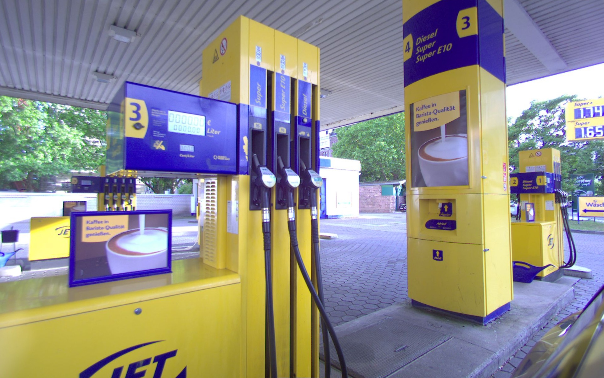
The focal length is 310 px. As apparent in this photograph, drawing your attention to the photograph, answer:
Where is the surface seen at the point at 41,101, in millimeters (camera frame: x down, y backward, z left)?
(-2647, -10266, 8447)

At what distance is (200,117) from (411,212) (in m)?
3.06

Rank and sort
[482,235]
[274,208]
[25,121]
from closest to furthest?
[482,235], [274,208], [25,121]

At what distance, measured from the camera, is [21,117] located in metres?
27.9

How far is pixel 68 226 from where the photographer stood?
6.64 m

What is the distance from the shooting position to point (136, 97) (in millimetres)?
1318

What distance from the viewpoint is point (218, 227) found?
28.5 ft

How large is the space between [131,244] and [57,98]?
6.35 metres

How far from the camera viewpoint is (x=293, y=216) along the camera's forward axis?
34.5 feet

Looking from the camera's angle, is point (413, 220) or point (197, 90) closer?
point (197, 90)

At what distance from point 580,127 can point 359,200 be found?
14110mm

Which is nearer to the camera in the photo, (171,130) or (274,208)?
(171,130)

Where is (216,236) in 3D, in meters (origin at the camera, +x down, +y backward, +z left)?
(1.35, -8.65, 2.25)

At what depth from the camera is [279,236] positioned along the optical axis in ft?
35.2

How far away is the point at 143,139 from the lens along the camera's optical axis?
134 cm

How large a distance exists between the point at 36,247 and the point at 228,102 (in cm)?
723

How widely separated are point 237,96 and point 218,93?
89 mm

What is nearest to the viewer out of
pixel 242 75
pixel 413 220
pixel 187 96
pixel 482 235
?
pixel 187 96

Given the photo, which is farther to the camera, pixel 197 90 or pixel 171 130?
pixel 197 90

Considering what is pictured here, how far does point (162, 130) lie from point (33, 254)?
7.19m

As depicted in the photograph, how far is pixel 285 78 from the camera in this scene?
157 cm

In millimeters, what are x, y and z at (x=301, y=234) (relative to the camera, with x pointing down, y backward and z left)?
(1628, -10771, -126)

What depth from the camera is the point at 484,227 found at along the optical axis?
56.5ft
